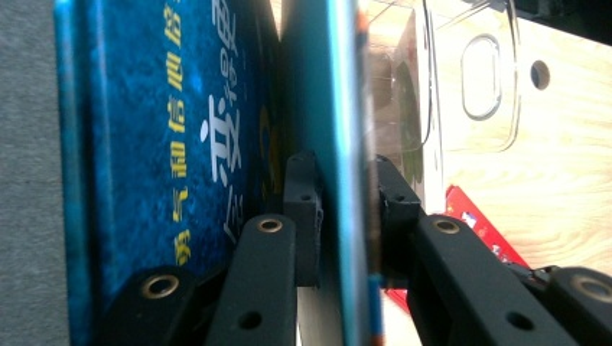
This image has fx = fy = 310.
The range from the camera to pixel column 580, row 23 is 1345 mm.
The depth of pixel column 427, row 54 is 259 mm.
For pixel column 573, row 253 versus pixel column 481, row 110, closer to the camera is pixel column 481, row 110.
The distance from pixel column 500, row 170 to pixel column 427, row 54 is 301 mm.
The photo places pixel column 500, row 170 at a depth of 469 mm.
